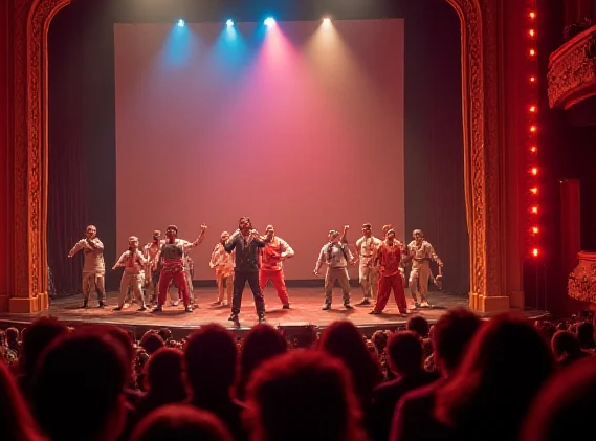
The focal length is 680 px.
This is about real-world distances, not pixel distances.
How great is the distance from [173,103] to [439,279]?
7.02m

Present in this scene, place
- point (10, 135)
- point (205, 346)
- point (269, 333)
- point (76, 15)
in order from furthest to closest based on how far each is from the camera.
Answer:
1. point (76, 15)
2. point (10, 135)
3. point (269, 333)
4. point (205, 346)

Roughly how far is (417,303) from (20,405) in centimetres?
1098

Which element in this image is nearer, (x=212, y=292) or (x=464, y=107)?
(x=464, y=107)

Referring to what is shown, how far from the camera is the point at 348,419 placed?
1495 mm

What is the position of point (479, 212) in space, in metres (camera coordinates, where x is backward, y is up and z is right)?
(-12.00, 0.15, 3.16)

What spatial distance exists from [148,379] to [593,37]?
8700mm

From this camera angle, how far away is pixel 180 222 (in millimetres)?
15443

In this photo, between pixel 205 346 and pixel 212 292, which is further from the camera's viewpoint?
pixel 212 292

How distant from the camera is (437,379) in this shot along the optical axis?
323 cm

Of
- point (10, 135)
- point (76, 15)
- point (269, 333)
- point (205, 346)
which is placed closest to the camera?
point (205, 346)

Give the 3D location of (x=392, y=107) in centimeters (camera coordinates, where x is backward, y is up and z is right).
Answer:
(-1542, 257, 214)

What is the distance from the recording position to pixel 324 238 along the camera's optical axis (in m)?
15.6

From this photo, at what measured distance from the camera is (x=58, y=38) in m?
14.4

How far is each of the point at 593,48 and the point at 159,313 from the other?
26.3 ft

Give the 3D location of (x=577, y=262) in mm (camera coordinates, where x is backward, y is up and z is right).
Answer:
(-11517, -691, 4647)

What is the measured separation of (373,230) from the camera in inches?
614

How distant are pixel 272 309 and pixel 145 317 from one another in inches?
91.5

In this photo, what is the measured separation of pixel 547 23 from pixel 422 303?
543cm

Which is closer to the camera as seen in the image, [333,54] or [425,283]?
[425,283]

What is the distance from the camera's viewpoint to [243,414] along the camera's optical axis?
8.66 ft

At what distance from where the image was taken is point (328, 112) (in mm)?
15399

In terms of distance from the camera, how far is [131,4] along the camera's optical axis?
14853 millimetres
